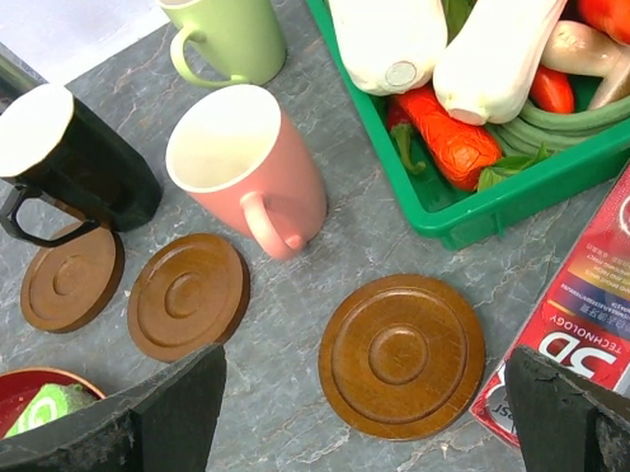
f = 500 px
Judging by the camera image, is 'the gripper is not to the left of the pale green mug' false or true? -> true
If I rotate the picture 90 degrees clockwise, is the gripper below or above the pale green mug? -> below
